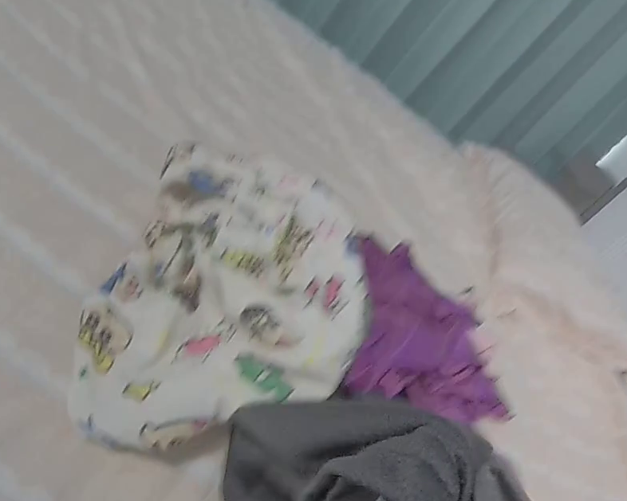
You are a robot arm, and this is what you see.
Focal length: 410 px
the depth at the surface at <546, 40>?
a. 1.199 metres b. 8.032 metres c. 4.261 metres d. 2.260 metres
a.
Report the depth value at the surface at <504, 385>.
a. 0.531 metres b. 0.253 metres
a.
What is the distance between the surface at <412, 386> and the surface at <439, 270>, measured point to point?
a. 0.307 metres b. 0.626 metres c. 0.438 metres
a.
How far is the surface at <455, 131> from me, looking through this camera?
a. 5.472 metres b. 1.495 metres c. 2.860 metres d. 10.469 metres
b.
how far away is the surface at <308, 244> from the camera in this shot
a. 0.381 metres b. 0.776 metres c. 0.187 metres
a.
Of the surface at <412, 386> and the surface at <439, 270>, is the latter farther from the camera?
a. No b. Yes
b.
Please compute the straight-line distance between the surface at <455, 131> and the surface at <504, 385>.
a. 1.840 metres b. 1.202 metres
b.
